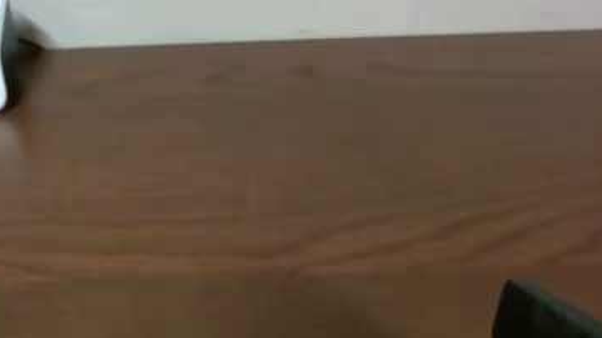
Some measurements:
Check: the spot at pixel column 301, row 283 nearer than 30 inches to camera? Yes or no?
yes
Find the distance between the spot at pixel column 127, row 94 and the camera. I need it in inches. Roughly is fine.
20 inches from the camera.
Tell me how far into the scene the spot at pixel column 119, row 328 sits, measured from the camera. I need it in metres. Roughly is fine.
That's 0.28 metres.
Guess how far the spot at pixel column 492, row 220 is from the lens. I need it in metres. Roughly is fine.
Maybe 0.38 metres.
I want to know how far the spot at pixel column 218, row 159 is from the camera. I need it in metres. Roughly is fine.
0.42 metres.
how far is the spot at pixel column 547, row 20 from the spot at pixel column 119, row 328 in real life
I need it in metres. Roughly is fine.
Approximately 0.58 metres.
